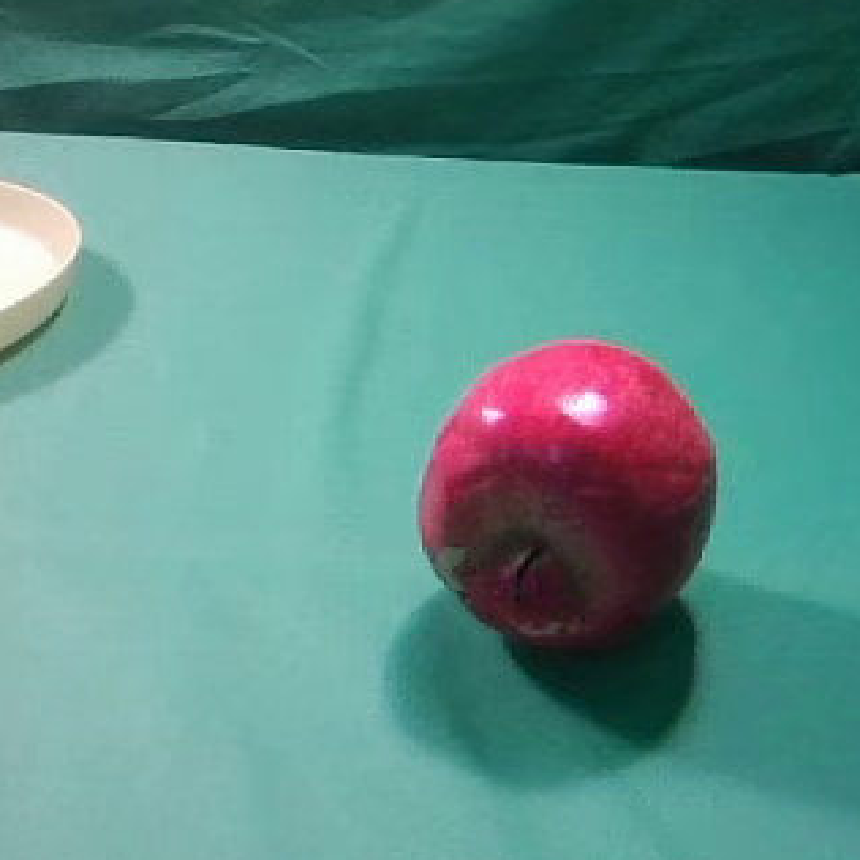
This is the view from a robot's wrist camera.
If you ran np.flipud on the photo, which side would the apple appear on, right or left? right
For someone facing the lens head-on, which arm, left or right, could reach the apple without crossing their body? left
